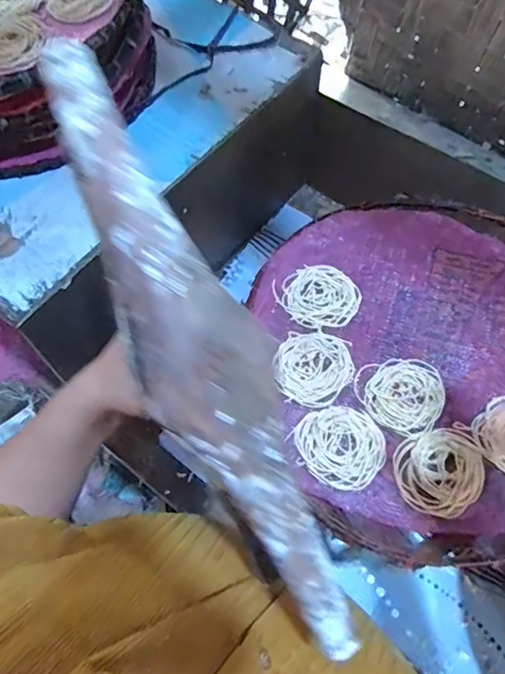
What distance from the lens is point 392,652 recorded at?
337 millimetres

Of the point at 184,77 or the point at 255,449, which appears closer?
the point at 255,449

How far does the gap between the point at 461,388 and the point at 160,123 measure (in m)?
0.451

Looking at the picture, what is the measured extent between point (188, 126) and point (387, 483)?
456 mm

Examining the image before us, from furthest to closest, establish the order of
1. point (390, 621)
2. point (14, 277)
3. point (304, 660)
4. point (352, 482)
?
point (390, 621), point (14, 277), point (352, 482), point (304, 660)

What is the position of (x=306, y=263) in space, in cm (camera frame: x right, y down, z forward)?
(5.9, -8.1, 54.3)

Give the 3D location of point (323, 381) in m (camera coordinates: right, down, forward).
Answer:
(0.068, 0.043, 0.477)

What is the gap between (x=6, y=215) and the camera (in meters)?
0.534

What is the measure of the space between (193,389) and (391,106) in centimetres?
77.6

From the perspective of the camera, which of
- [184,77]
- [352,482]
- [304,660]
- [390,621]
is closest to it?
[304,660]

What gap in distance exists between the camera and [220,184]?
64.8 centimetres

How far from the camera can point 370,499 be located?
0.428m

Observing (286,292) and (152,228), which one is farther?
(286,292)

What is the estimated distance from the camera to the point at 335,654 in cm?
25.3

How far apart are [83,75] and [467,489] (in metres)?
0.417

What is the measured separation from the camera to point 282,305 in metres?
0.519

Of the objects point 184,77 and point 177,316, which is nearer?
point 177,316

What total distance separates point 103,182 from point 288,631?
283mm

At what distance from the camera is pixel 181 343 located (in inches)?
9.12

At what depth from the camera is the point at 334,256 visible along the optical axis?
54.7 centimetres

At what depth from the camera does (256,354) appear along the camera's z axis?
0.817ft

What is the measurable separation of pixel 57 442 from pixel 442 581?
0.482 m

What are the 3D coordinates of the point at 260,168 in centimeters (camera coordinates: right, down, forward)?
(1.2, -23.8, 70.4)
